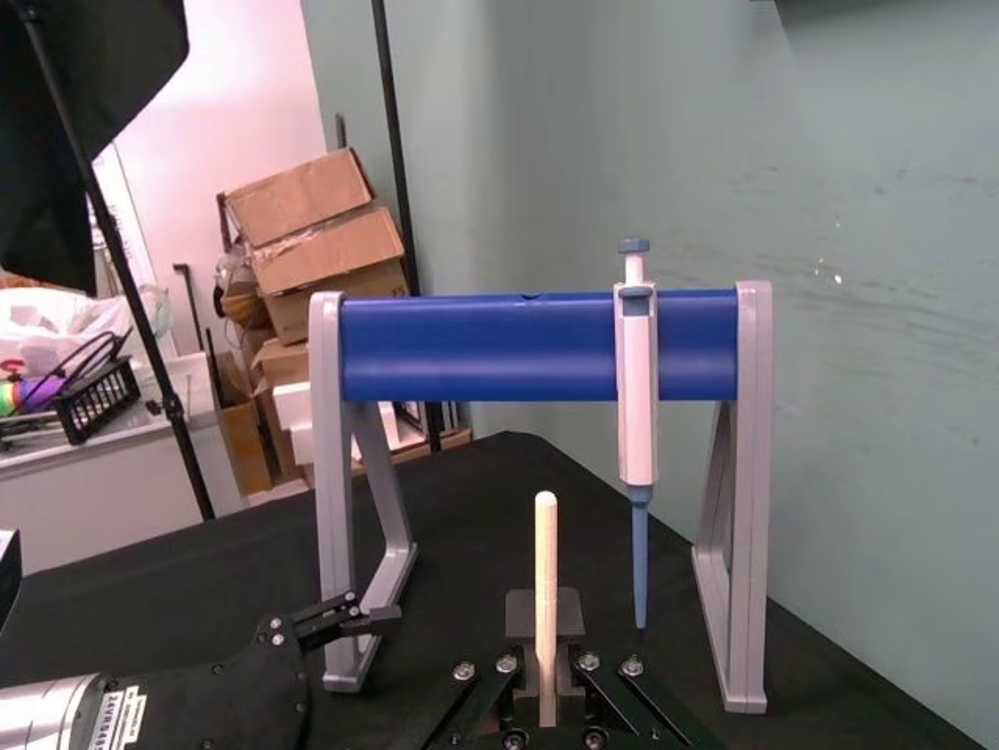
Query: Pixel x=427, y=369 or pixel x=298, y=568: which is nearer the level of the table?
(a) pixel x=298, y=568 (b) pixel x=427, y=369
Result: (a)
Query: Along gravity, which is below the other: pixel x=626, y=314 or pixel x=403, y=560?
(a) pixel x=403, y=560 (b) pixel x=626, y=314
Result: (a)
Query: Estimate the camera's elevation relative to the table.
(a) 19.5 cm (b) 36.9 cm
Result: (b)
